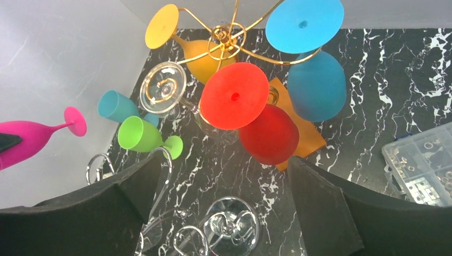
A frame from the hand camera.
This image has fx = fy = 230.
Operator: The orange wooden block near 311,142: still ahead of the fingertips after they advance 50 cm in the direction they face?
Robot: no
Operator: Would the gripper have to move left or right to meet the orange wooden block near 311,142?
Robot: Confirmed: right.
